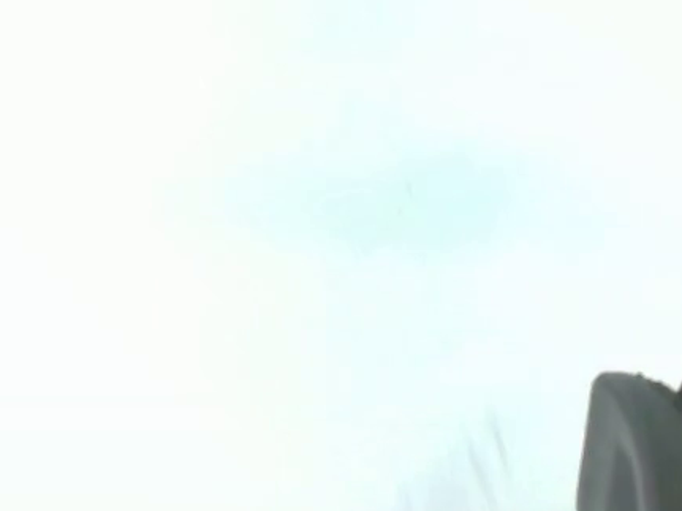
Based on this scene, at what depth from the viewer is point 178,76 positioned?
19.72 inches

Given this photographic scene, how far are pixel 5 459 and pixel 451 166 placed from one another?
0.278 m

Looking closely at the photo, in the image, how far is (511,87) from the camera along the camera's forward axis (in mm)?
530

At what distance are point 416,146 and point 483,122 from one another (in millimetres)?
39

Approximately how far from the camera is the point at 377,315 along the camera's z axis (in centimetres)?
50.8

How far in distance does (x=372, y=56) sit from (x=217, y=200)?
115 millimetres

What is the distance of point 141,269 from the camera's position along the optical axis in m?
0.501

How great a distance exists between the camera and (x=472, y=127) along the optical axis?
1.723ft

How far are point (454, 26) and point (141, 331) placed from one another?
0.780 ft

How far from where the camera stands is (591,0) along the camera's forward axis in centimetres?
54.1

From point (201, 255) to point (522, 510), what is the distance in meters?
0.219

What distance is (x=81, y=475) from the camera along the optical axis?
487mm

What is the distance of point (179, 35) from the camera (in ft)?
1.667

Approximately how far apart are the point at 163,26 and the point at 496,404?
268 millimetres

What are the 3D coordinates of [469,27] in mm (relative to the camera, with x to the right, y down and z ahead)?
(70, -125, 532)

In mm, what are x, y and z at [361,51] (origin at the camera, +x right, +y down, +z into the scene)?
(11, -110, 519)

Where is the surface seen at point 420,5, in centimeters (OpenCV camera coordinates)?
(4.3, -13.6, 52.6)

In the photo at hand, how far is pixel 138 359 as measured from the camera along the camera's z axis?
497mm
